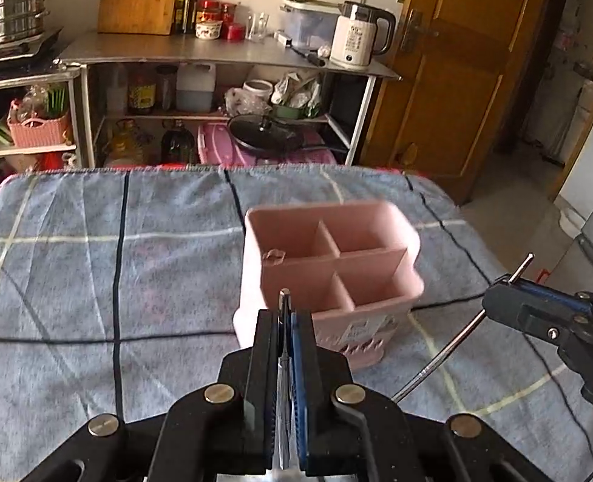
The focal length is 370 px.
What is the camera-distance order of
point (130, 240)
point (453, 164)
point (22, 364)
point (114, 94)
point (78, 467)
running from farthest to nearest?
1. point (453, 164)
2. point (114, 94)
3. point (130, 240)
4. point (22, 364)
5. point (78, 467)

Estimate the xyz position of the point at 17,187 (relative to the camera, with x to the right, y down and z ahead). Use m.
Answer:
(-0.435, -0.078, 0.459)

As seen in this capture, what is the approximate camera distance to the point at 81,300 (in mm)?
357

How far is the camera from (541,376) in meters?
0.388

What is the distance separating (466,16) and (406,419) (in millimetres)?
1689

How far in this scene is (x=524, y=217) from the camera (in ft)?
7.230

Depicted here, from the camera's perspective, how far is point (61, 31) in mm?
1149

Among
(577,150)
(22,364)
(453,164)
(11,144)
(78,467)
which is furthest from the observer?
(577,150)

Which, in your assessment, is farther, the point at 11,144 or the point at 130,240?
the point at 11,144

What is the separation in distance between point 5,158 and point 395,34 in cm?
171.0

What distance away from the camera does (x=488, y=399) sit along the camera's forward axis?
1.172ft

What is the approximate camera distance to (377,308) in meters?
0.299

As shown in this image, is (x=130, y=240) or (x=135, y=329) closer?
(x=135, y=329)

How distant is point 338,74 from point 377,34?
0.426 m

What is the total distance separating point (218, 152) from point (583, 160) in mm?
2623

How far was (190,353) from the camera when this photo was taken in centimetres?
34.6

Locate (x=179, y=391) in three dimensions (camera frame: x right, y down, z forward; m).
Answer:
(-0.106, 0.140, 0.313)

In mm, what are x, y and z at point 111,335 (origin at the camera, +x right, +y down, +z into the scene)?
(-187, 98, 338)

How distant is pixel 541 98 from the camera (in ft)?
9.110

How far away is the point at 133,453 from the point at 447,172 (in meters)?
2.028

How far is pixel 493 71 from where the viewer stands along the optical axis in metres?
1.486

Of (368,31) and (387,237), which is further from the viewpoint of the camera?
(368,31)

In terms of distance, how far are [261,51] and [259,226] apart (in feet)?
3.689
